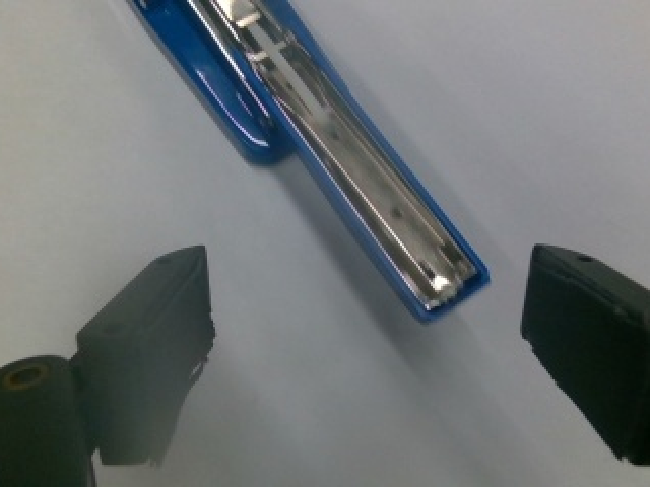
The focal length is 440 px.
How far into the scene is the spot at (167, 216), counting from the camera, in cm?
16.7
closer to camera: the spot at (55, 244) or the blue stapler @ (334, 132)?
blue stapler @ (334, 132)
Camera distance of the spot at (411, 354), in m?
0.154
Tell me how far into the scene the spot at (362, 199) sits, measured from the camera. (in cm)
13.2
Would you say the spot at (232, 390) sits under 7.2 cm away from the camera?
nope
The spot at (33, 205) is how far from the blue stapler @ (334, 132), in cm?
12.0
